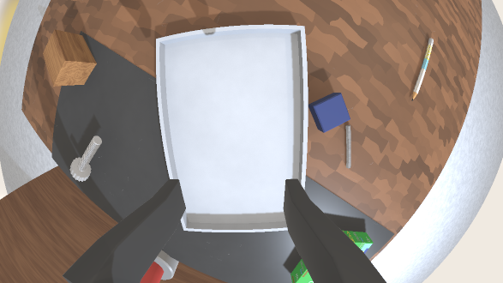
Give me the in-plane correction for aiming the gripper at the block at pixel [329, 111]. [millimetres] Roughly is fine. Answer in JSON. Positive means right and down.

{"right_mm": 93, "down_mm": -37}

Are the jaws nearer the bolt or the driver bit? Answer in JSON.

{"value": "driver bit"}

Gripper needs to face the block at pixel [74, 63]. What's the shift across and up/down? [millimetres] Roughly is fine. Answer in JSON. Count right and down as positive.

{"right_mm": -215, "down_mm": -118}

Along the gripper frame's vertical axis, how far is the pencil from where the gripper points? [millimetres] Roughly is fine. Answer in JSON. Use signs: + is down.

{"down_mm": -113}

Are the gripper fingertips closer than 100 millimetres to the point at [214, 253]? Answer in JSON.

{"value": false}

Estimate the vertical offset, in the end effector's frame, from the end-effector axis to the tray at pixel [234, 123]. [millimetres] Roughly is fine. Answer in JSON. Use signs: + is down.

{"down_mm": -20}

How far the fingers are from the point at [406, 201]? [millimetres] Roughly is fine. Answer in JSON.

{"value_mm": 332}

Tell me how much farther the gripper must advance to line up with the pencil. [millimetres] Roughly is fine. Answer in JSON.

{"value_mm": 114}

